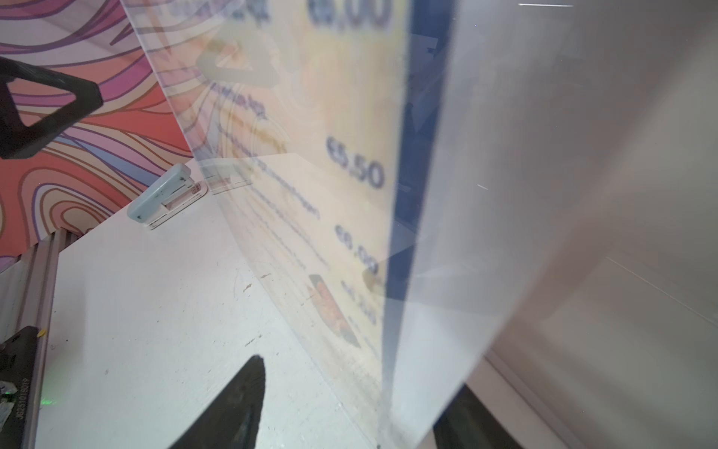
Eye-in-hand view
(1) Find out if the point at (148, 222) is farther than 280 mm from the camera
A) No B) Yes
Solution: B
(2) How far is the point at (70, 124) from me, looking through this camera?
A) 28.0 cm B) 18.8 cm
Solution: B
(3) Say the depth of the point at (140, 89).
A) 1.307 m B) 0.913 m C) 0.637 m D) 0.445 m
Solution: D
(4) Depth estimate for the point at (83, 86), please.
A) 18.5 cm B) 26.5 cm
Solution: A
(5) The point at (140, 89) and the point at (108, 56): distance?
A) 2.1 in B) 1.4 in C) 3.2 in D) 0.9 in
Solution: A
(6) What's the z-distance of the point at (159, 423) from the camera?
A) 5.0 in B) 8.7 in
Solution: B
